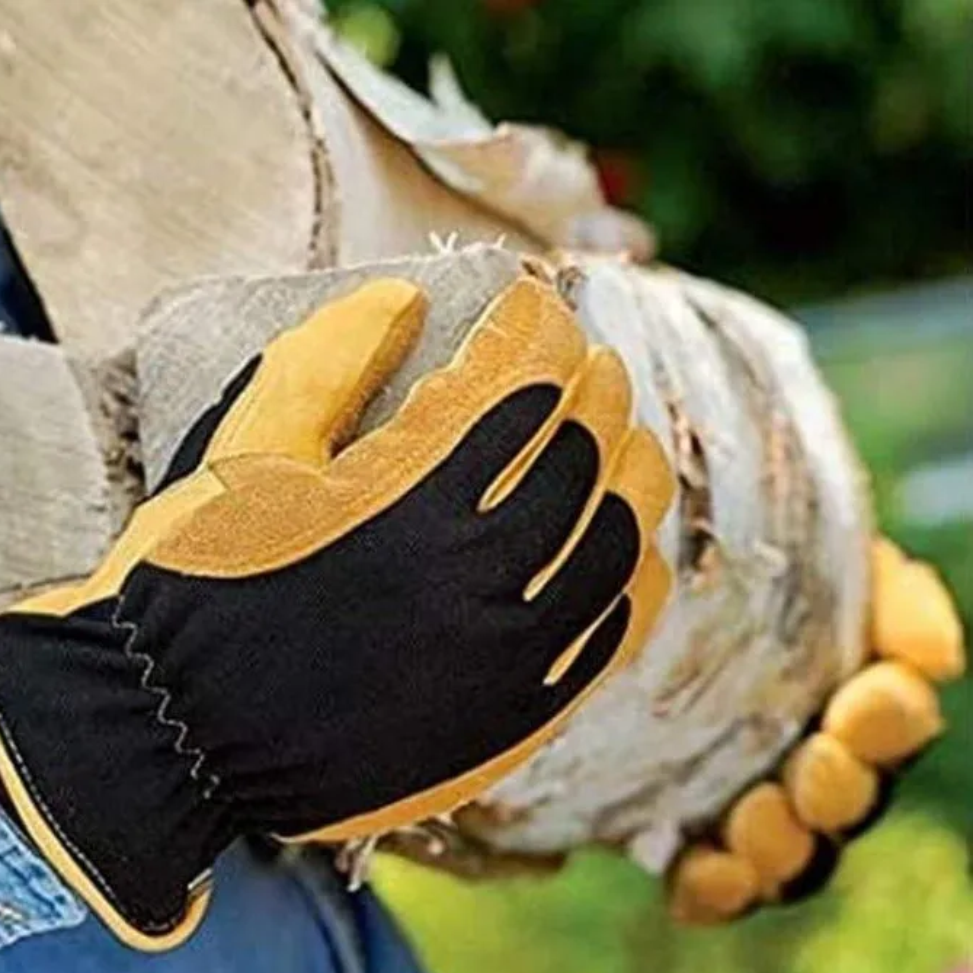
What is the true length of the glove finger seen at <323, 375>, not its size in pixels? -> 7.5 cm
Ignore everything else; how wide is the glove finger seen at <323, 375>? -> 3.1 cm
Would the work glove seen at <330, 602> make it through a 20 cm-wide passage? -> yes
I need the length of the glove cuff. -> 9.6 cm
